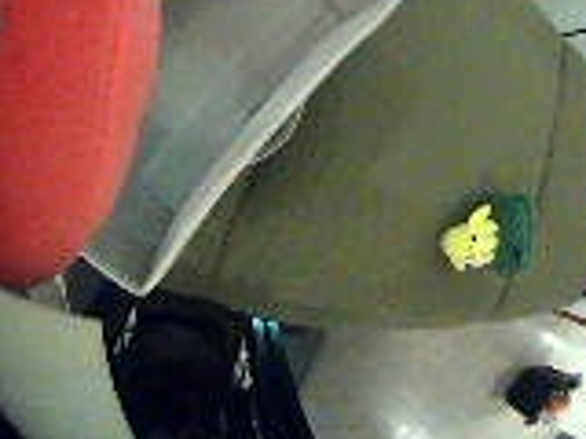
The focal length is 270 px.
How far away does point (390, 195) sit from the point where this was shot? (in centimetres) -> 37.8 cm.
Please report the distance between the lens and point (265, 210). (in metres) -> 0.366 m.
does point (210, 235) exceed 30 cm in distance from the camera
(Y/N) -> Y.
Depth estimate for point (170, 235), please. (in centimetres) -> 25.2 cm.
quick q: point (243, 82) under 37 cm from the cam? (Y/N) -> Y.
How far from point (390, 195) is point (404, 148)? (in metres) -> 0.071 m.
